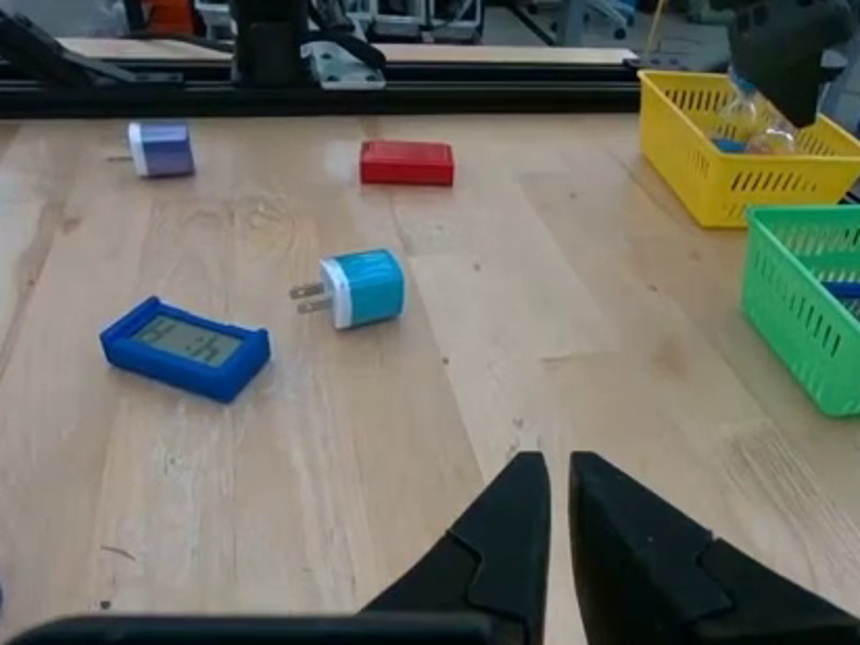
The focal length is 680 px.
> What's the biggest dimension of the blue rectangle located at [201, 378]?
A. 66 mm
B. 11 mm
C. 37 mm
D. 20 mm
A
